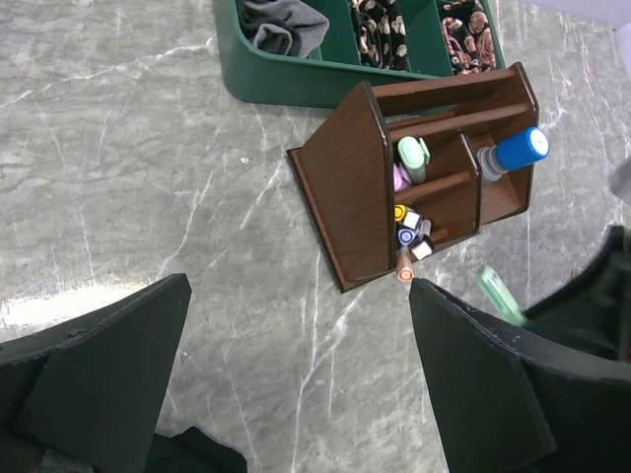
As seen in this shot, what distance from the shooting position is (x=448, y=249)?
0.445 metres

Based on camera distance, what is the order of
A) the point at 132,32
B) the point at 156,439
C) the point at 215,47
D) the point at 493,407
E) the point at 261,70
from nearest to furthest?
the point at 493,407, the point at 156,439, the point at 261,70, the point at 132,32, the point at 215,47

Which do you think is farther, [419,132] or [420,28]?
[420,28]

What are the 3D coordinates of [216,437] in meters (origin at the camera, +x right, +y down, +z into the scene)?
(-0.077, 0.156, 0.302)

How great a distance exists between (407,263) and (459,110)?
205 millimetres

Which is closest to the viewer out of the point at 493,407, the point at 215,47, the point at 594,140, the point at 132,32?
the point at 493,407

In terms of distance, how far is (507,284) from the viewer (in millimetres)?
471

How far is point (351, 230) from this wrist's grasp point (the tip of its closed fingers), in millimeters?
182

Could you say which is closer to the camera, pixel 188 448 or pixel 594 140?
pixel 188 448

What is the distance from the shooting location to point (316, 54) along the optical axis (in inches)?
16.64

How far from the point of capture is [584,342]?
0.318 meters

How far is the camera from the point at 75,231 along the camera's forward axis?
0.964ft

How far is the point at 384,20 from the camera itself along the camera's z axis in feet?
1.317

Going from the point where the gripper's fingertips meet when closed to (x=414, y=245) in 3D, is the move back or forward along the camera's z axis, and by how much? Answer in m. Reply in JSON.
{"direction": "forward", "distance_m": 0.143}

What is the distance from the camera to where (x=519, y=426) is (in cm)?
7.0

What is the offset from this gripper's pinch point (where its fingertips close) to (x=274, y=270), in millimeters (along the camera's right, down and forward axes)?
(-30, 11, 204)

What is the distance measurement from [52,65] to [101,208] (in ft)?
0.416

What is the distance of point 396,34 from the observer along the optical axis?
1.287 feet

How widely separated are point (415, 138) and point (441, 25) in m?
0.233

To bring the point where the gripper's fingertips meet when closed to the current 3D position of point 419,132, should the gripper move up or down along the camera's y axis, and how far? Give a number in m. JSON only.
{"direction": "up", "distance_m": 0.096}

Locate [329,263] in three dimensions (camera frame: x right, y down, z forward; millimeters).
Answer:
(15, 24, 377)

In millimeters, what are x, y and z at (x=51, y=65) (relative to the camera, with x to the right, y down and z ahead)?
(-215, -142, 313)

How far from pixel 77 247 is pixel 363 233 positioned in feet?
0.727

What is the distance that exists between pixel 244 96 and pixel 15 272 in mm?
236

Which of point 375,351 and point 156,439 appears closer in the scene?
point 156,439

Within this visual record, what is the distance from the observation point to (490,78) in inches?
13.11

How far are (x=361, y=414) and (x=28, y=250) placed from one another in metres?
0.306
